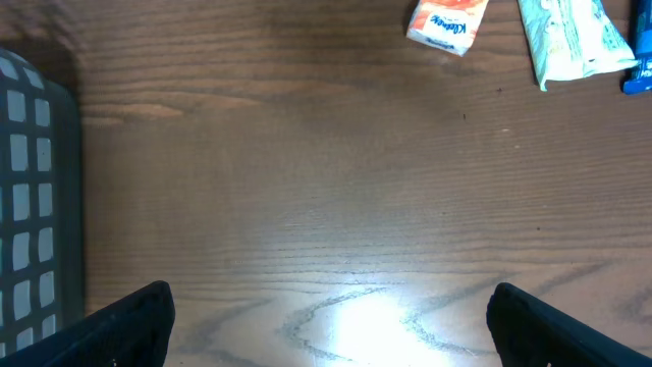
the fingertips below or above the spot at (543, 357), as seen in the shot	above
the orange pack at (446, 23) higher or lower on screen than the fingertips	higher
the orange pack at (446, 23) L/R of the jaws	right
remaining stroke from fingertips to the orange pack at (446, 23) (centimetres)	22.6
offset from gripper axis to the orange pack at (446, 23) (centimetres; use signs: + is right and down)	(9.6, -7.2)
